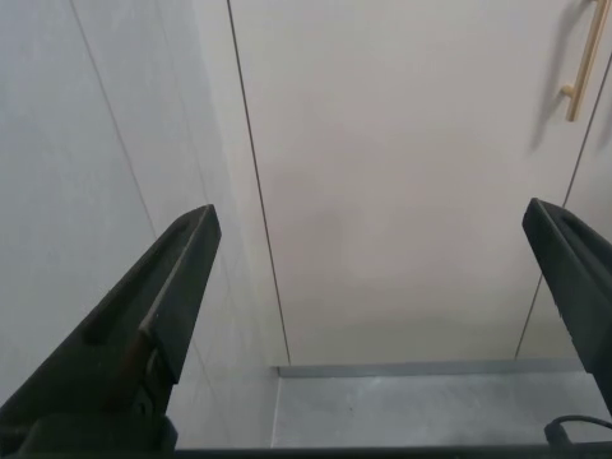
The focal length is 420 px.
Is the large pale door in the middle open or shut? The large pale door is shut.
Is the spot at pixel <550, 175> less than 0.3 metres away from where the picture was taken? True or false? false
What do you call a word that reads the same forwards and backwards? A word that reads the same in both directions is called a palindrome.
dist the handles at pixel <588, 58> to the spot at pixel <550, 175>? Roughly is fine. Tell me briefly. Close to 0.15 metres.
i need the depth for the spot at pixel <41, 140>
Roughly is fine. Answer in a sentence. I'd estimate 0.20 metres.
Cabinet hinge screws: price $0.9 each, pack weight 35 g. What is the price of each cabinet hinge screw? $0.9 each
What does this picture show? It shows a robot gripper's dark fingers in front of pale cabinet doors with a gold-coloured bar handle.
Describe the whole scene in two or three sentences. Pale, flat cabinet doors stand behind a grey surface, with a light grey panel running along the left side. A slim gold-coloured handle is at the upper right. Dark gripper fingers reach in from both sides of the view, and a thin black cable shows at the lower right.
